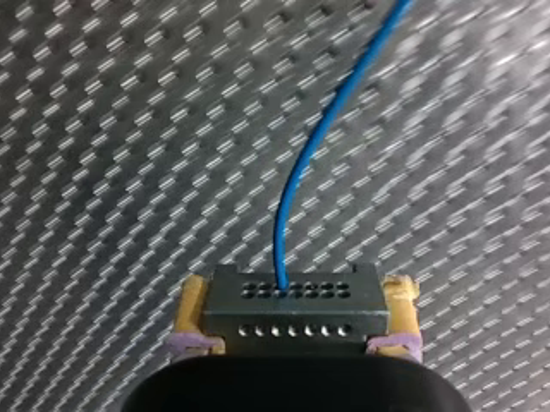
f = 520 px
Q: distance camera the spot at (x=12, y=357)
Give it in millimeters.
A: Close to 393 mm.
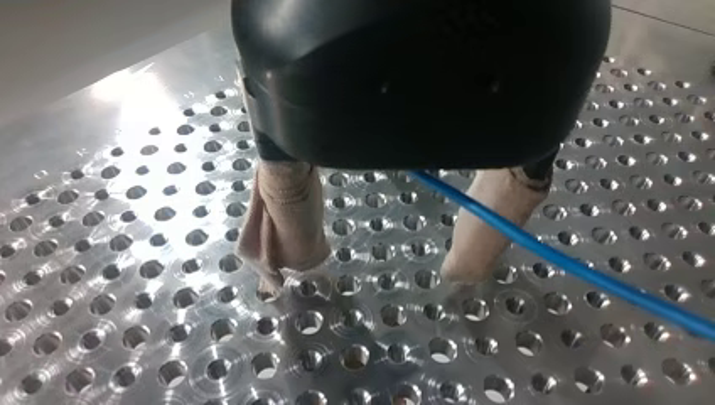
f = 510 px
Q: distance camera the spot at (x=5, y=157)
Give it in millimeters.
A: Close to 234 mm.
